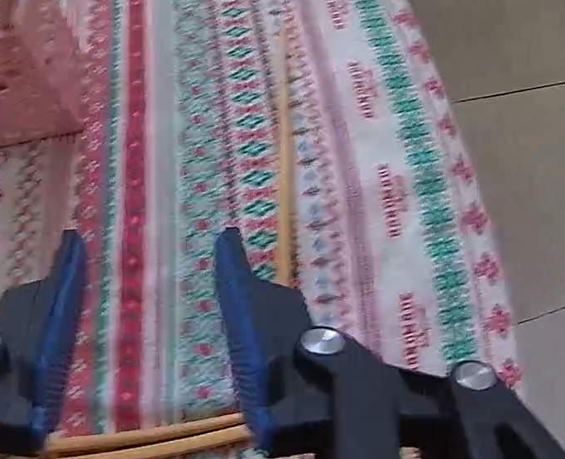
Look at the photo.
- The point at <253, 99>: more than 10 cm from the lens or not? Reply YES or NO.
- YES
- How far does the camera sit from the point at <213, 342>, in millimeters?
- It's 241 mm away.
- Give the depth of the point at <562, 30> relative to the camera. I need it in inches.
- 26.7 in.
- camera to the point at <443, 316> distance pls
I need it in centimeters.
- Looks like 24.0 cm.
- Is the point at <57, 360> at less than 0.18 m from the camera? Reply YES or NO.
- YES
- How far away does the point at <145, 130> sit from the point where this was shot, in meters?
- Depth: 0.286 m.
